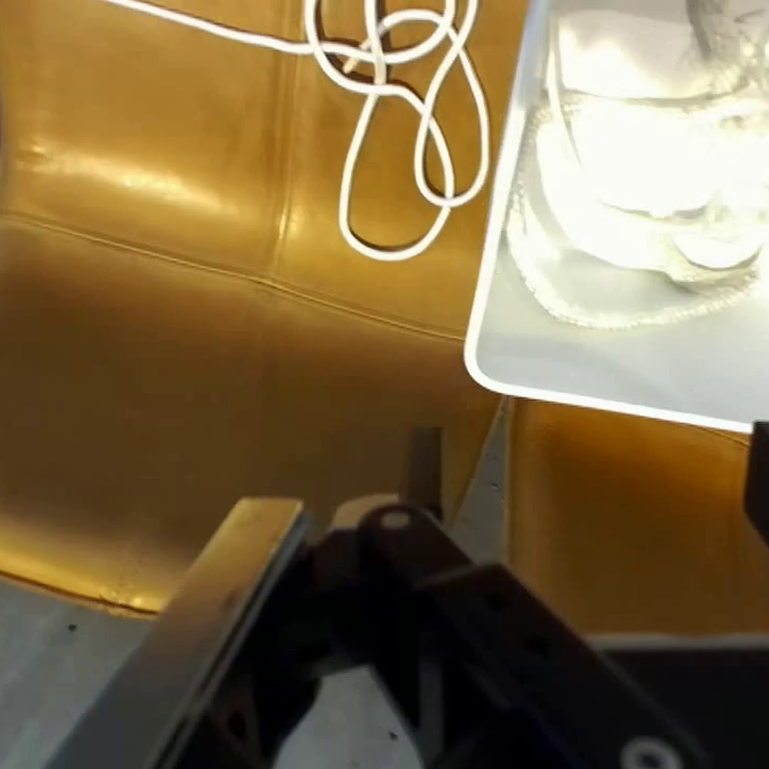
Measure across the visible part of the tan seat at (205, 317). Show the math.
Actual size ≈ 37.4 cm
Opposite edges: (113, 610), (288, 57)
Size in pixels = √((288 - 113)² + (610 - 57)²) = 580 px
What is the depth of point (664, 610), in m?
0.538
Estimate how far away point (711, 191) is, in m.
0.543
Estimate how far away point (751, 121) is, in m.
0.514
